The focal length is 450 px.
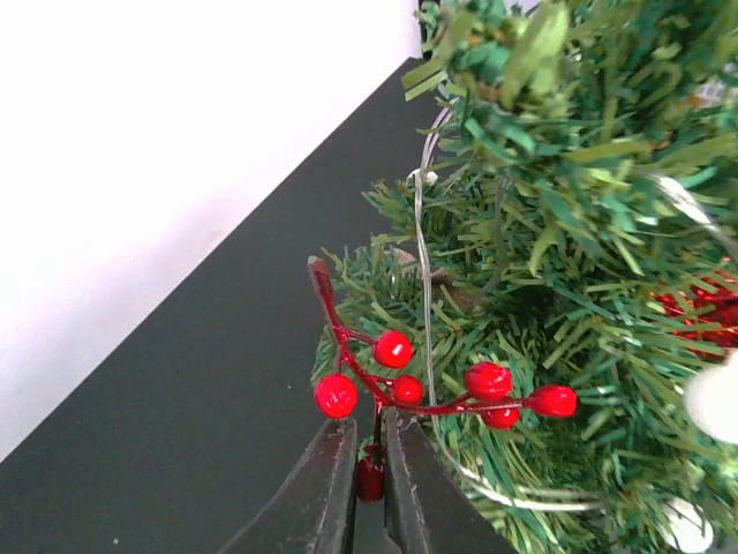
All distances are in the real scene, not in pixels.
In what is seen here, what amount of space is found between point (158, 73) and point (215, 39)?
0.271 ft

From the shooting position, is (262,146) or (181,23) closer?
(181,23)

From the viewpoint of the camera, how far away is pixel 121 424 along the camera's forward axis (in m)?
0.508

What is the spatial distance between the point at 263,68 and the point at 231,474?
0.494 m

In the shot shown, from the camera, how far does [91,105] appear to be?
0.444m

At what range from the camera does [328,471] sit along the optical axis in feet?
0.220

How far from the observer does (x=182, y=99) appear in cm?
51.9

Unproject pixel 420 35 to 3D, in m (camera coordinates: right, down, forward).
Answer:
(0.093, -0.458, 0.841)

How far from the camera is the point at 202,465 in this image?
465 mm

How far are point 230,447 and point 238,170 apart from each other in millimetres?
364

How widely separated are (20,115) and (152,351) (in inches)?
11.26

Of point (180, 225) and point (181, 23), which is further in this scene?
point (180, 225)

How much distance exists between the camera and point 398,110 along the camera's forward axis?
0.754 m

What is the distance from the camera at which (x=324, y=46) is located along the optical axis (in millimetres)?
664

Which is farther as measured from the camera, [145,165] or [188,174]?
[188,174]

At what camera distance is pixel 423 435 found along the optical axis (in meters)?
0.080

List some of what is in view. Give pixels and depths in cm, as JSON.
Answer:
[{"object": "red berry sprig", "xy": [407, 390], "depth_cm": 9.8}]

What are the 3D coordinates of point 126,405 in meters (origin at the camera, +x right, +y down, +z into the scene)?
(-0.283, 0.145, 0.521)
